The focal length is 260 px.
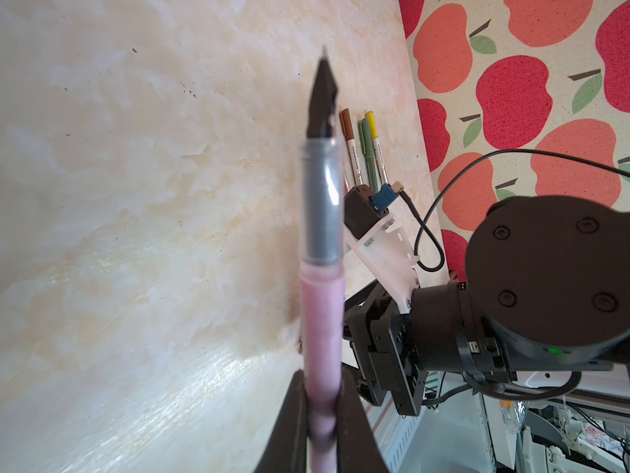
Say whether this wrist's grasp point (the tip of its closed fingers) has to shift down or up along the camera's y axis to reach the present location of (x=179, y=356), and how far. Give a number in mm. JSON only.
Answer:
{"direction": "down", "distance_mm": 30}

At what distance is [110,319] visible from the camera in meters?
0.164

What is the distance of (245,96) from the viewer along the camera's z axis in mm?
257

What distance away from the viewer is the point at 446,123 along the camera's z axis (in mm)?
673

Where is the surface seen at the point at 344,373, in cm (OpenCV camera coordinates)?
(1.0, 4.2, 8.8)

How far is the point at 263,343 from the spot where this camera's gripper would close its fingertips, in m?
0.160

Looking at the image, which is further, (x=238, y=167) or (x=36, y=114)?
(x=238, y=167)

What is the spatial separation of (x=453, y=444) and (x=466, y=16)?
2.936 feet

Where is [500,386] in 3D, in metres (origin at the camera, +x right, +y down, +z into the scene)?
(0.137, 0.103, 0.195)

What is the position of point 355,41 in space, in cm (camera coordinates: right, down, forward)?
(6.9, -30.8, 44.0)

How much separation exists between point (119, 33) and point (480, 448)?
101.3 centimetres

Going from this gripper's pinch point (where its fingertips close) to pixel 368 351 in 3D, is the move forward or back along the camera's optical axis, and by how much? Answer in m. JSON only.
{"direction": "forward", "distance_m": 0.094}

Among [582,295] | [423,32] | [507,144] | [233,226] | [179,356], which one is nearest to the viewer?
[582,295]

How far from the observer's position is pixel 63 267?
15.1 cm

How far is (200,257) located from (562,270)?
21.3 cm

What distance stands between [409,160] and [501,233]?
0.489 m

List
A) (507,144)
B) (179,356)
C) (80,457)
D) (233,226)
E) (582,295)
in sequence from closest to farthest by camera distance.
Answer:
(582,295)
(80,457)
(179,356)
(233,226)
(507,144)

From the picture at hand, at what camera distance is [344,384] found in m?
0.083

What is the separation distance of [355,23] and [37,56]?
1.469 feet

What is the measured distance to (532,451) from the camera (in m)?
1.039

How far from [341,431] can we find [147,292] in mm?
163

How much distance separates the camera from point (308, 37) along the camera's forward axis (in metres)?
0.343

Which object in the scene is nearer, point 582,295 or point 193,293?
point 582,295

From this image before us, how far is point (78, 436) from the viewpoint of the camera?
14.9cm

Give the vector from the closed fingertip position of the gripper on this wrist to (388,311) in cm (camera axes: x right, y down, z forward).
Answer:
(5.0, 0.0, 9.0)

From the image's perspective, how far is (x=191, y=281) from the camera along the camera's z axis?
0.660ft

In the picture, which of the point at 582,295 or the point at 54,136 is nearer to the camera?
the point at 582,295
